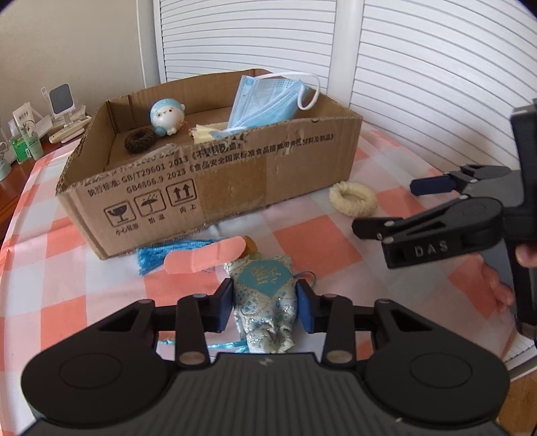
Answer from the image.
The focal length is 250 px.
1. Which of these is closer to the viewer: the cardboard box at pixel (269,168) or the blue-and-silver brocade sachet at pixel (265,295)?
The blue-and-silver brocade sachet is closer to the camera.
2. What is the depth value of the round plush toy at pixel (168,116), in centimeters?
Approximately 27.4 cm.
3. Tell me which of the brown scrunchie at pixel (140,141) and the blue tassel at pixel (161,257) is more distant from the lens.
The brown scrunchie, by depth.
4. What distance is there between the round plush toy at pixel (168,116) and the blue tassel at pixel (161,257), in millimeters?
Roughly 189 mm in a straight line.
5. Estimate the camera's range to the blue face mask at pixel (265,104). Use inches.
Maybe 8.0 in.
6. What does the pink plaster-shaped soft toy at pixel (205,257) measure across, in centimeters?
Something like 1.6 cm.
